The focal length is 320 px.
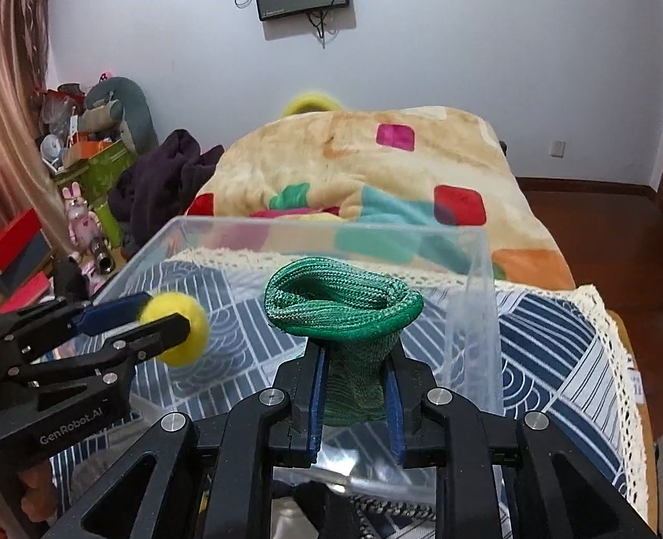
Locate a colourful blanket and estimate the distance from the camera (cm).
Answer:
[357, 159], 58.0 cm

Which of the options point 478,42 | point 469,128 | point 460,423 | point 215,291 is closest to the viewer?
point 460,423

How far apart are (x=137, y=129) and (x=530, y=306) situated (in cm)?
176.0

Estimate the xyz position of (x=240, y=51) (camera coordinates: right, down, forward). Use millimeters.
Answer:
(-433, -999, 1183)

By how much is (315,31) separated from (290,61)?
185 millimetres

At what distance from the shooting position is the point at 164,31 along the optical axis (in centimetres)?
109.8

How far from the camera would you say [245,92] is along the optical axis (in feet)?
4.35

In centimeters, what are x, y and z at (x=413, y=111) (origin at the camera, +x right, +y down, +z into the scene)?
(19.8, -39.0, 70.1)

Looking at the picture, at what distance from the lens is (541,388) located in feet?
0.52

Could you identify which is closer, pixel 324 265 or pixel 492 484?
pixel 492 484

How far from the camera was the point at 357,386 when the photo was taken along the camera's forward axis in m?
0.11

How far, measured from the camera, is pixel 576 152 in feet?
4.11

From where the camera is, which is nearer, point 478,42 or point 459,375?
point 459,375

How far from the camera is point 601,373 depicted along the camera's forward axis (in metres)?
0.15

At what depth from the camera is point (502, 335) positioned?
0.657 ft

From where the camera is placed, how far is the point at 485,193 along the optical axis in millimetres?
489

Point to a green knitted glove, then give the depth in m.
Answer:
[343,302], 0.101 m

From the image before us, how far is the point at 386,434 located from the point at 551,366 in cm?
11.4

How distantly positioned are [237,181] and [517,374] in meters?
0.62
